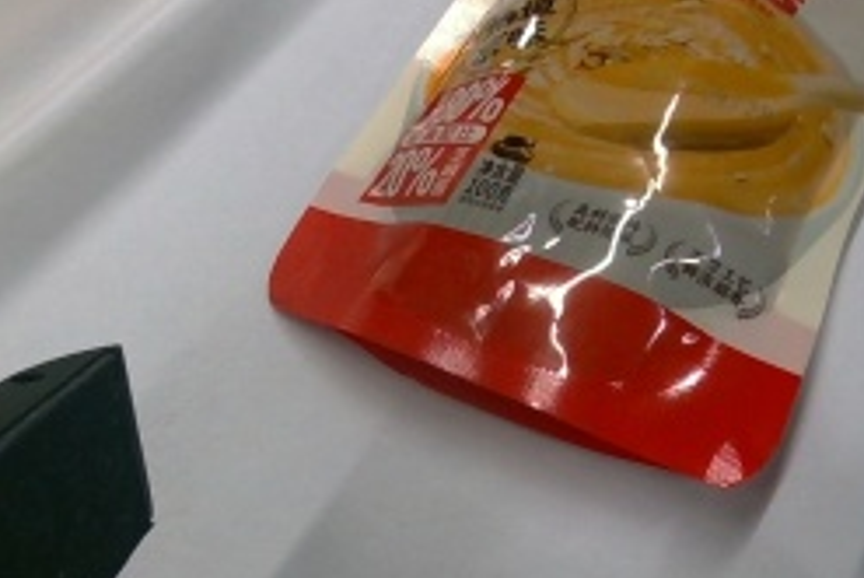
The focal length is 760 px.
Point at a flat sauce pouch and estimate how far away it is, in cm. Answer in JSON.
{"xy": [610, 201], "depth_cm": 11.7}
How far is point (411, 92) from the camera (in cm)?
15.2
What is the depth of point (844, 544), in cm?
10.8
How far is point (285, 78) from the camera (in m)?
0.167
